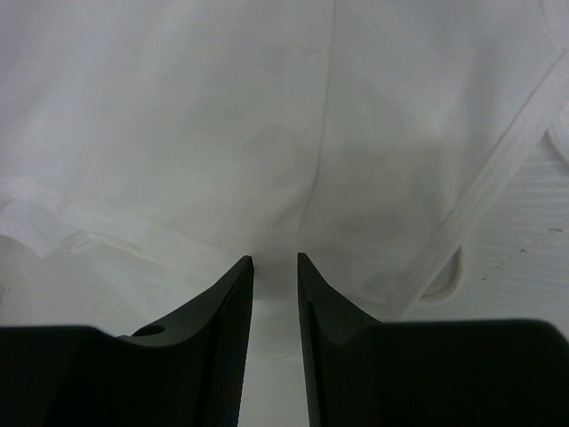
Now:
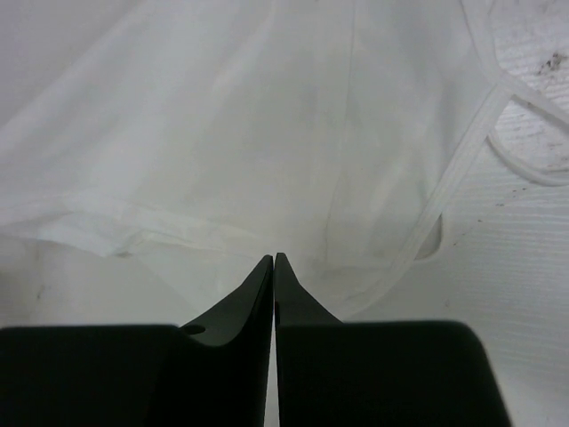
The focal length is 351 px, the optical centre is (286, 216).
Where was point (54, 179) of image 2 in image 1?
out of view
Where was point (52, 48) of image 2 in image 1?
out of view
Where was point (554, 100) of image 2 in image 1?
out of view
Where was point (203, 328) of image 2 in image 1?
on the gripper
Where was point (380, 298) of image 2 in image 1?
hidden
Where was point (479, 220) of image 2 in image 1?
[526, 248]
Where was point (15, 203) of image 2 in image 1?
out of view
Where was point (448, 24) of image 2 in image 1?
out of view
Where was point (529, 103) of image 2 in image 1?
out of view
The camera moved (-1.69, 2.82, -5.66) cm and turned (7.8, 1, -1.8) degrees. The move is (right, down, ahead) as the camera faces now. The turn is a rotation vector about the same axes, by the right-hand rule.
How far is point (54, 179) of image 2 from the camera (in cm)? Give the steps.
In image 1: out of view, so can't triangulate
Depth by eye ≈ 33.6 cm
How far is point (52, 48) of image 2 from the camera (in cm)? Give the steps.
In image 1: out of view, so can't triangulate
Depth by eye ≈ 31.6 cm
